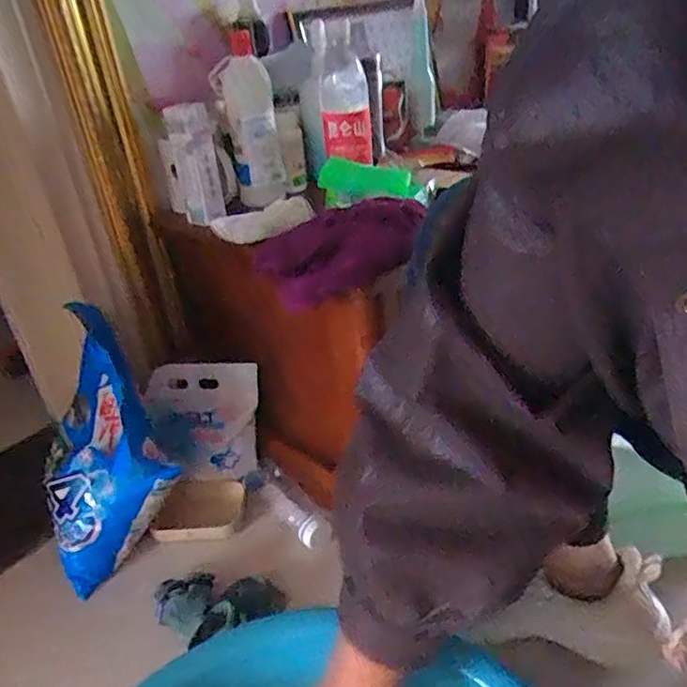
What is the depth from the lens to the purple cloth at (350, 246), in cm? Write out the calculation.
Opposite edges: (274, 285), (424, 206)
Actual size across the line of sight ≈ 17.1 cm
Apparent size = √((424 - 274)² + (285 - 206)²) = 170 px
Focal length ≈ 590 px
Depth = focal length · actual size / apparent size = 590 · 17.1 / 170 = 59.3 cm
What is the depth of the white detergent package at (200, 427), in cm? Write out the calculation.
Opposite edges: (200, 362), (200, 479)
Actual size across the line of sight ≈ 16.9 cm
Apparent size = 479 - 362 = 117 px
Depth = focal length · actual size / apparent size = 590 · 16.9 / 117 = 85.2 cm
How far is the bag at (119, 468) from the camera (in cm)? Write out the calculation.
Opposite edges: (110, 322), (76, 596)
Actual size across the line of sight ≈ 36.2 cm
Apparent size = √((110 - 76)² + (596 - 322)²) = 276 px
Depth = focal length · actual size / apparent size = 590 · 36.2 / 276 = 77.4 cm
